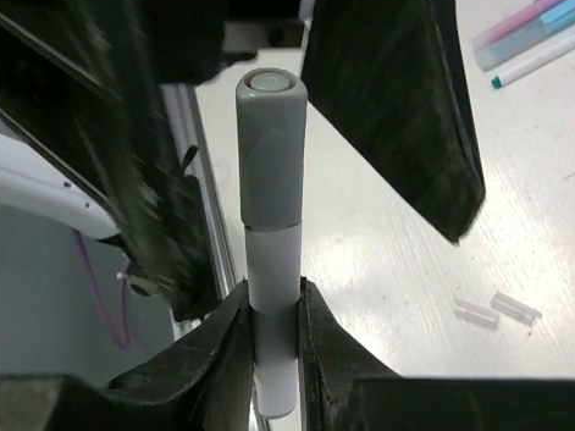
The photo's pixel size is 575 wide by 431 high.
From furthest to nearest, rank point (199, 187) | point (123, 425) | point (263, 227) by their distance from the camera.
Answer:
point (199, 187) → point (263, 227) → point (123, 425)

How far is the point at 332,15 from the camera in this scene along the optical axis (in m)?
0.13

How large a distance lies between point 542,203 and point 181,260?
0.48 metres

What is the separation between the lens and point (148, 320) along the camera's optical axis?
2.068ft

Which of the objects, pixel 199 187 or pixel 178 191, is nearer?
pixel 178 191

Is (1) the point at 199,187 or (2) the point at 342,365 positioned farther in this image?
(1) the point at 199,187

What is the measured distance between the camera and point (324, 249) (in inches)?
21.90

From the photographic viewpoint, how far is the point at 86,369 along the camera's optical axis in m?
0.65

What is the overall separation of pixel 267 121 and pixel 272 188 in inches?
0.60

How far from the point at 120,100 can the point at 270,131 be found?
2.6 cm

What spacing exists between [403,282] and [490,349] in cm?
10.6

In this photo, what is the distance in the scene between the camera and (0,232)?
0.84 metres

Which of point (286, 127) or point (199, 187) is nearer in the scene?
point (286, 127)

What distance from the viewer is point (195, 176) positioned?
2.209 ft

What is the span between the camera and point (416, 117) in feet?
0.34

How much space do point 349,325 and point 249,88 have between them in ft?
1.50

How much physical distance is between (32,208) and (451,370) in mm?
426

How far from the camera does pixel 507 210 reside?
1.579 ft

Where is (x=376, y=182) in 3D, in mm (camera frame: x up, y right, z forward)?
(38, 103, 556)

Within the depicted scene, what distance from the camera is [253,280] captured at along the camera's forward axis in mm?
113

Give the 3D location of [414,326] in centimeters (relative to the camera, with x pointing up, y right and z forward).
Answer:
(-11.3, 12.9, 48.2)

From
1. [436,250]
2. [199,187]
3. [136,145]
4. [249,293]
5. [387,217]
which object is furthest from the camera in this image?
[199,187]

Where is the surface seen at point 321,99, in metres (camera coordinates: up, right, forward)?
(0.033, 0.010, 0.137)
